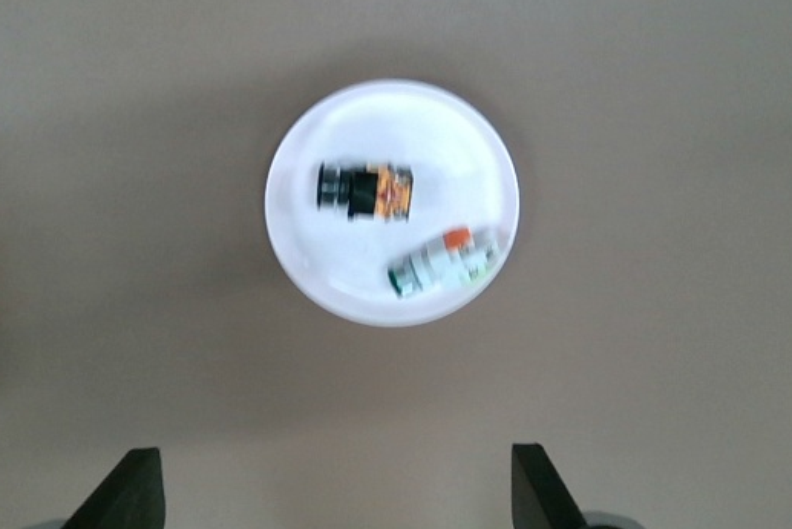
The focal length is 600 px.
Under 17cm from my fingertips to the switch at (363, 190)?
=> No.
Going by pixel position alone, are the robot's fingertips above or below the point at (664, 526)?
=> Above.
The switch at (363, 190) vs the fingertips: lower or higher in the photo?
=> Higher.
